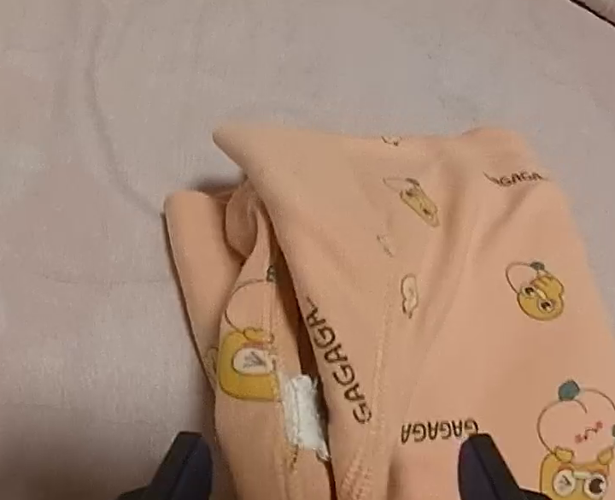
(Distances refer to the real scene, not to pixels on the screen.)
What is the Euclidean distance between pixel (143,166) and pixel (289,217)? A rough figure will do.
10 centimetres
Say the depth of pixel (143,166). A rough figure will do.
22 centimetres
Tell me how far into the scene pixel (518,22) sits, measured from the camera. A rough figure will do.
46 centimetres
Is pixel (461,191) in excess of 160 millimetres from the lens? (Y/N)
Y
